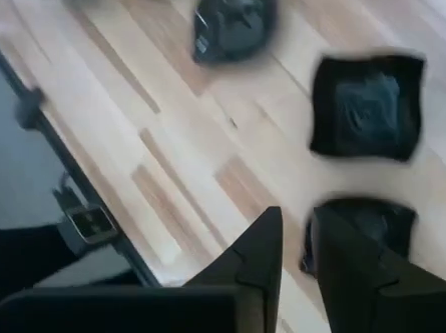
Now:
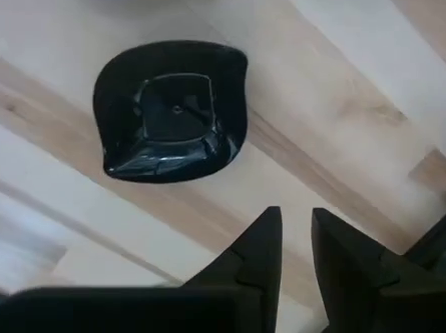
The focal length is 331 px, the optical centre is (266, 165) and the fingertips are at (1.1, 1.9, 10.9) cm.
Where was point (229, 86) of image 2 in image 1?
[398, 231]
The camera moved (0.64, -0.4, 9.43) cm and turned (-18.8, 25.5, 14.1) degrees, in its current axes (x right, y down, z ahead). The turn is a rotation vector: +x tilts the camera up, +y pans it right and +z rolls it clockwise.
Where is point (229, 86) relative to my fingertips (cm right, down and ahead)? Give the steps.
Same point in image 1: (398, 231)
Lens distortion: small
Without the rotation = (398, 231) rotated by (18.8, -25.5, -14.1) degrees = (242, 106)
Shift in y = 106 - 86 = 20 px
Pixels from centre = 106 - 165 = -59 px
Depth = (focal length × move down - pixels from centre × move ahead) / shift = (331 × (-0.4) - (-59) × 9.43) / 20 = (-132.4 - (-556.37)) / 20 = 423.97 / 20 = 21.2 cm
Right of the camera = (x - centre x) × depth / focal length = (229 - 266) × 21.2 / 331 = -2.4 cm
Down from the camera = (y - centre y) × depth / focal length = (86 - 165) × 21.2 / 331 = -5.1 cm
Offset = (right, down, depth) - fingertips = (-2.4, -5.1, 21.2) - (1.1, 1.9, 10.9) = (-3.5, -7.0, 10.3) cm
Between the fingers? no
